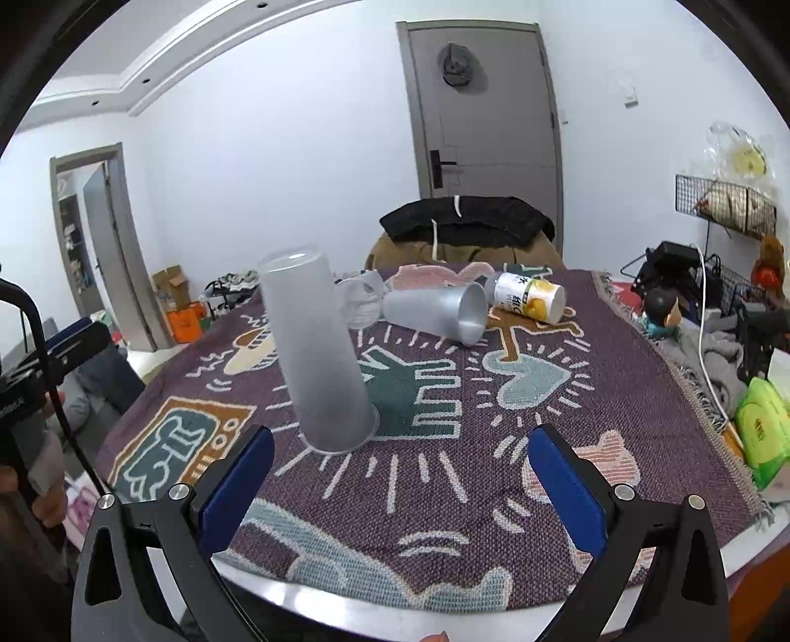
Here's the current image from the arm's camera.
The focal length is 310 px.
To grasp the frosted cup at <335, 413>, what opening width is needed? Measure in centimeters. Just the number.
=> 6.4
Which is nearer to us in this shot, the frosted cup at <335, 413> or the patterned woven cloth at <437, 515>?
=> patterned woven cloth
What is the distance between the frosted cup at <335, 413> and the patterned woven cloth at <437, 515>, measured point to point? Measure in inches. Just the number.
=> 4.9
